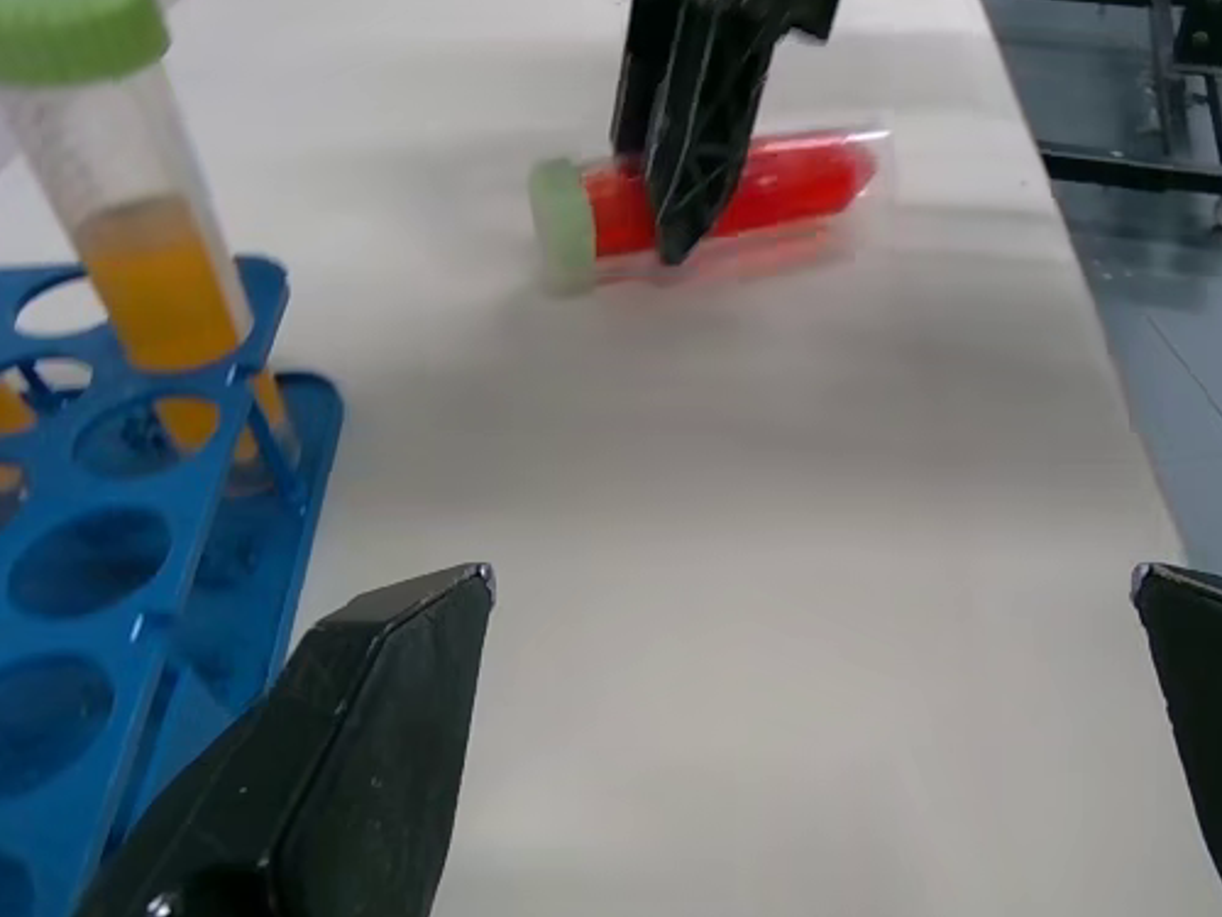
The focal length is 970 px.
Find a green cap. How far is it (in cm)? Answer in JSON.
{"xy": [560, 209], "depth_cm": 29.3}
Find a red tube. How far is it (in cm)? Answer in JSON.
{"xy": [800, 177], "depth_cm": 30.9}
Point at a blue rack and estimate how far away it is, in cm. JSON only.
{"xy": [106, 519], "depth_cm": 18.4}
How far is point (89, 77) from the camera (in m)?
0.165
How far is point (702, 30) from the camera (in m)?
0.242
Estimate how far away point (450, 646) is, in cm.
8.9
